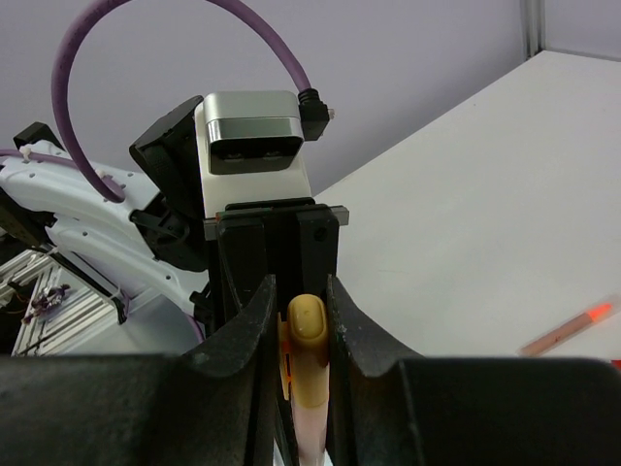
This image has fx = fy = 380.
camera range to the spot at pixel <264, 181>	201 millimeters
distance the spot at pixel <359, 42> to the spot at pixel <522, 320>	532 millimeters
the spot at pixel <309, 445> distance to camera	160 millimeters
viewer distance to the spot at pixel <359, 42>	678 millimeters
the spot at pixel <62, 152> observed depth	387 millimeters
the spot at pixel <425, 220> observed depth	579 millimeters
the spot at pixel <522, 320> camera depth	417 millimeters
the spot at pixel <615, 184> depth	482 millimeters
